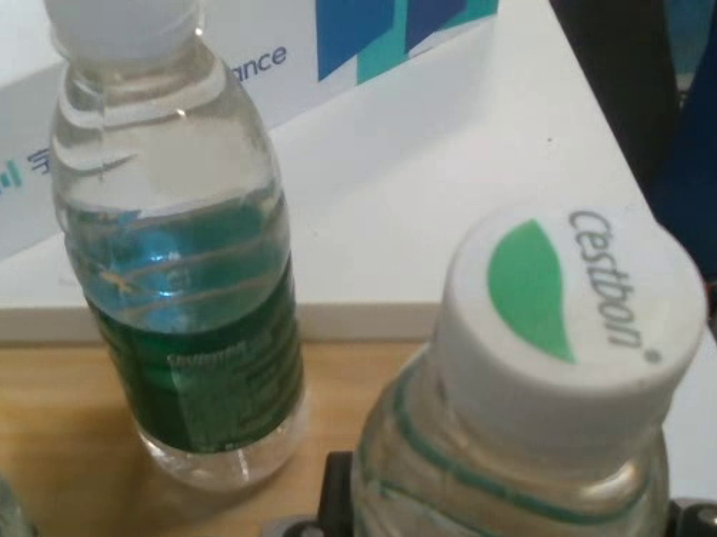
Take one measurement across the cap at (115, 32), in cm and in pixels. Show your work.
True span ≈ 2.8 cm
Opposite edges: (53, 32), (193, 32)
Span in pixels = 193 − 53 = 140 px
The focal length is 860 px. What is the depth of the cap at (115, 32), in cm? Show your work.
Distance from the camera = focal length × true span / span in pixels = 860 × 2.8 / 140 = 17.2 cm
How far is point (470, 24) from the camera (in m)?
0.465
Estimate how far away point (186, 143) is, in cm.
19.0
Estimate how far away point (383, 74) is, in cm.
44.7
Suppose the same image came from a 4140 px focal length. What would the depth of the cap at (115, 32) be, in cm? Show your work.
Distance from the camera = focal length × true span / span in pixels = 4140 × 2.8 / 140 = 82.8 cm
